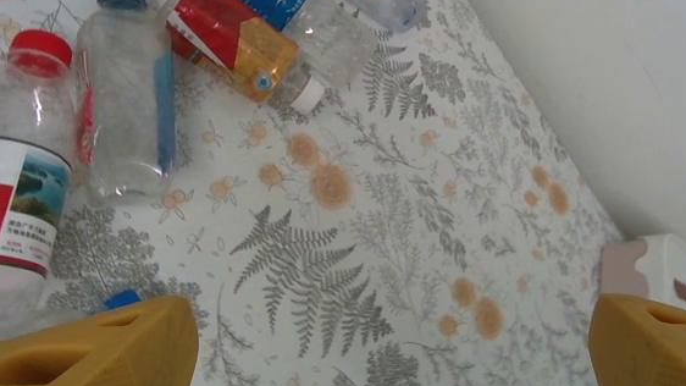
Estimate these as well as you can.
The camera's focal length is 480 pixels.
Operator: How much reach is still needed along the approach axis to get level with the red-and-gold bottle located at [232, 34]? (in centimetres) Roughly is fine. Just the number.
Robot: 28
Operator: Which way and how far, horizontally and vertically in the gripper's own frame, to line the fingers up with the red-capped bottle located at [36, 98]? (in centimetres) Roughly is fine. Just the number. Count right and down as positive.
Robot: [-22, 3]
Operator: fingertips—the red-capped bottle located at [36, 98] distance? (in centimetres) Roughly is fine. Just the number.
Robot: 31
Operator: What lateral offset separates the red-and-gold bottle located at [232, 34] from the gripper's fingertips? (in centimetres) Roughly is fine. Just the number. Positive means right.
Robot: -12
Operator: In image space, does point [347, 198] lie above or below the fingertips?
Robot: above
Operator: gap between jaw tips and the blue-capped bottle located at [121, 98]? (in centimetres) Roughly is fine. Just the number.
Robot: 27
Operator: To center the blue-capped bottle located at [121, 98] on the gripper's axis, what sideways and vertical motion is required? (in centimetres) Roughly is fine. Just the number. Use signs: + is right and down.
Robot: [-17, 3]
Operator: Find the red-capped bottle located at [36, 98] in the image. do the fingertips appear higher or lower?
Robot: lower
